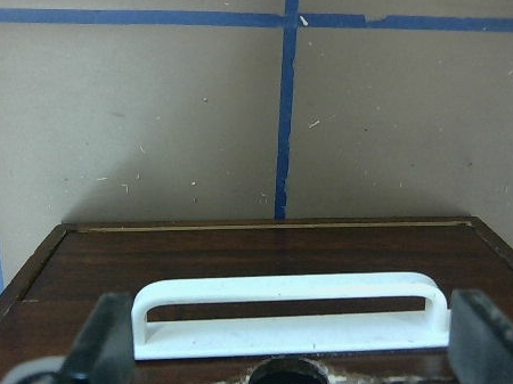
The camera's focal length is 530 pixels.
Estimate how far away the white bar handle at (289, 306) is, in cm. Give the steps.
Physical span ≈ 3.9 cm
Endpoints: (288, 276), (292, 352)
Span in pixels = √((292 − 288)² + (352 − 276)²) = 76 px
Depth = focal length × physical span / span in pixels = 530 × 3.9 / 76 = 27.2 cm
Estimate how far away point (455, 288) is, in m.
0.337
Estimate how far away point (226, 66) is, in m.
0.402
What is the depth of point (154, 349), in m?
0.273
